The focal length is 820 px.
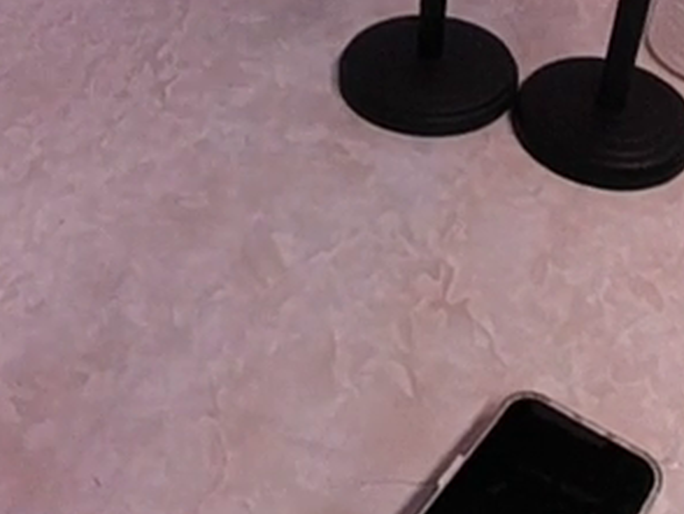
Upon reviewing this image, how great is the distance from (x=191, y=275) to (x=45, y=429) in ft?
0.35

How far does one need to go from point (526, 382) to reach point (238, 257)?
15.6 centimetres

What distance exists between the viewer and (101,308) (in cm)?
39.4

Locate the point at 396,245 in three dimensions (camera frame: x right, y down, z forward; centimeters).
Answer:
(2.8, -0.6, 41.7)

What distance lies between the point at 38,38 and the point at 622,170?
413mm

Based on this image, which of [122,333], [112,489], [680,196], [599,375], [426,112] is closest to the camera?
[112,489]

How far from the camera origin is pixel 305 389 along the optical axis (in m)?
0.36

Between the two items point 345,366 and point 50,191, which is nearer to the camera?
point 345,366

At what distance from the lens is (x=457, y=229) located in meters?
0.42

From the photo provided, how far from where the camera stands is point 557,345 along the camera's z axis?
1.220 feet

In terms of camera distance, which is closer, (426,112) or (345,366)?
(345,366)

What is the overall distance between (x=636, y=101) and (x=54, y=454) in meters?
0.37

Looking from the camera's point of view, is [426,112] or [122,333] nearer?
[122,333]

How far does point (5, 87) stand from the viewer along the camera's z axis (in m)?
0.52

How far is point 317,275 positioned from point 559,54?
247mm

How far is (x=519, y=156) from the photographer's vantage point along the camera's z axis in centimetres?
46.0

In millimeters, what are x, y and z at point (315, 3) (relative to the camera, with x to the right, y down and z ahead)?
(-22, -182, 576)

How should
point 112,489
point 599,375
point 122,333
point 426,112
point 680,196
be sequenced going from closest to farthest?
point 112,489 < point 599,375 < point 122,333 < point 680,196 < point 426,112

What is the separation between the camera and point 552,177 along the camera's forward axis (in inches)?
17.61

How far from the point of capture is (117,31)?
1.831 feet

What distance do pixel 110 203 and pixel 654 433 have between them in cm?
30.4

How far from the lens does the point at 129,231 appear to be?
1.404ft

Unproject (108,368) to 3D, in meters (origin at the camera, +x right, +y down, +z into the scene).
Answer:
(-0.109, 0.052, 0.370)
